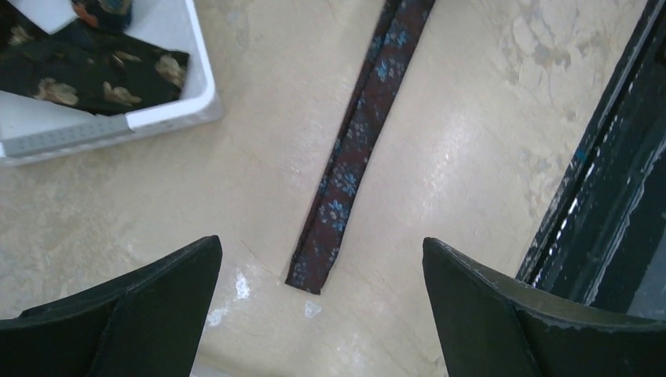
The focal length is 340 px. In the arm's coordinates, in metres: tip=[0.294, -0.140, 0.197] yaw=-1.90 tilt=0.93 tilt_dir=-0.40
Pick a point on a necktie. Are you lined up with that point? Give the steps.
Necktie: at (403, 17)
Going straight down, the gripper lands at: (312, 231)
Offset right in the picture ≈ 0.091 m
Offset up in the picture ≈ 0.220 m
Picture right, in the arm's axes = (cos(yaw), sin(yaw)) = (cos(-1.90), sin(-1.90)) = (-0.323, -0.946)
Picture up, in the arm's axes = (-sin(yaw), cos(yaw)) = (0.946, -0.323)
Move = offset right · picture right + offset up · picture up = 0.091 · (-0.323, -0.946) + 0.220 · (0.946, -0.323) = (0.179, -0.157) m
New position = tip + move = (0.294, -0.140) + (0.179, -0.157) = (0.473, -0.297) m
Length of the move = √(0.179² + (-0.157)²) = 0.238 m
Lined up (within 0.02 m)? 0.238 ≥ 0.02, so no
